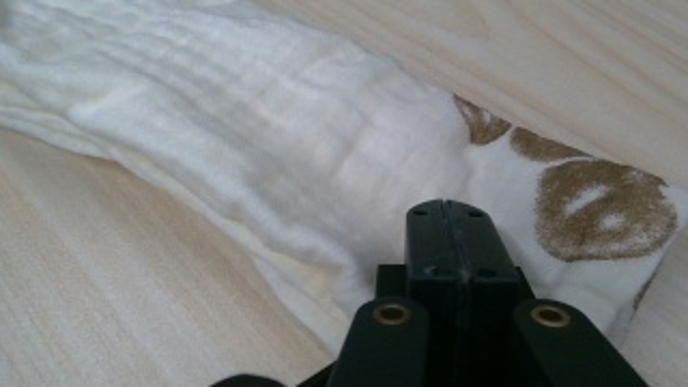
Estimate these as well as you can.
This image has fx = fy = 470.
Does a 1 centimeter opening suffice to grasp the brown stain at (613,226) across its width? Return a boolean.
false
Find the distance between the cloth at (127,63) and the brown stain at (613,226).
13.5 centimeters
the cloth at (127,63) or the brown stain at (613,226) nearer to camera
the brown stain
